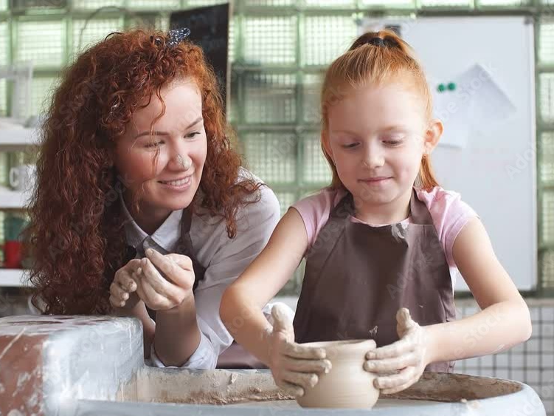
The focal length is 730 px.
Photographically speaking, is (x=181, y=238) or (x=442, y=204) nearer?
(x=442, y=204)

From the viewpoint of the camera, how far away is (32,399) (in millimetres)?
714

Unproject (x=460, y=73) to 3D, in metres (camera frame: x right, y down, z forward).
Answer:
(0.73, -0.53, 2.95)

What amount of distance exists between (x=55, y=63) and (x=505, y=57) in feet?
6.09

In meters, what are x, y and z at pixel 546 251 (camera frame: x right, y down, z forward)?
(1.06, 0.17, 2.93)

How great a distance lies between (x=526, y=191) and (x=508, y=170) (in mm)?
104

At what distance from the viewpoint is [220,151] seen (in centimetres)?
138

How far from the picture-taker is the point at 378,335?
1.10m

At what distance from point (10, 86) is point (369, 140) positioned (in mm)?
2490

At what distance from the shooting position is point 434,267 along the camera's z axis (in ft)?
3.67

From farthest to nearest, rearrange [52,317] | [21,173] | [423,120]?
[21,173], [423,120], [52,317]

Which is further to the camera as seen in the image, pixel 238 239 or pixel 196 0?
pixel 196 0

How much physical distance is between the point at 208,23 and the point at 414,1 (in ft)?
2.78

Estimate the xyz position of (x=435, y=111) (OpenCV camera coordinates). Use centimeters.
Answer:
(62, -38, 292)

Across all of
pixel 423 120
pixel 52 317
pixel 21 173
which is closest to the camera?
pixel 52 317

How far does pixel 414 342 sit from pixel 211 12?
7.36 feet

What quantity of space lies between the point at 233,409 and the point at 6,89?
2.78 metres

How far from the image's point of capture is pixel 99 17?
3.10 meters

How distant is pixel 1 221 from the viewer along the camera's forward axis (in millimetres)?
3120

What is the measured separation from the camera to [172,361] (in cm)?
118

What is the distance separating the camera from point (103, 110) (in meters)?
1.19

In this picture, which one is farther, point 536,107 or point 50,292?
point 536,107

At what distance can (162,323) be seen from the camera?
3.72 feet
